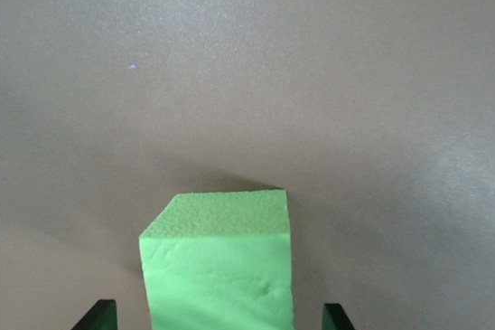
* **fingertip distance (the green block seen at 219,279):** 0.034m
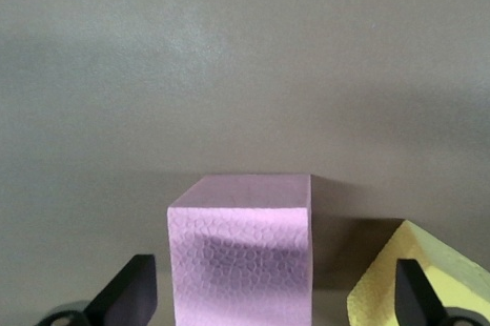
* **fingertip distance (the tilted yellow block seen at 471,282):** 0.090m
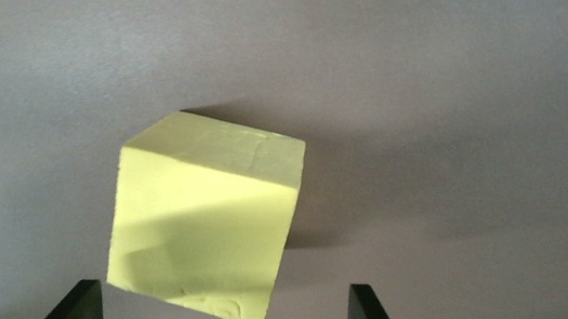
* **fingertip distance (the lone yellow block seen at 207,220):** 0.041m
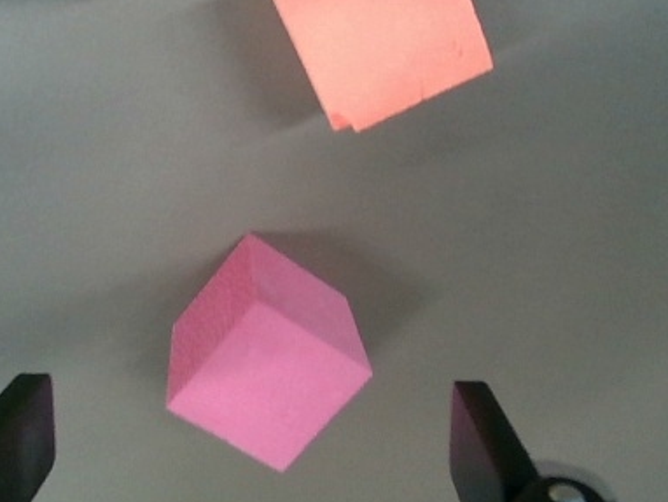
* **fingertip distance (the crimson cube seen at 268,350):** 0.097m
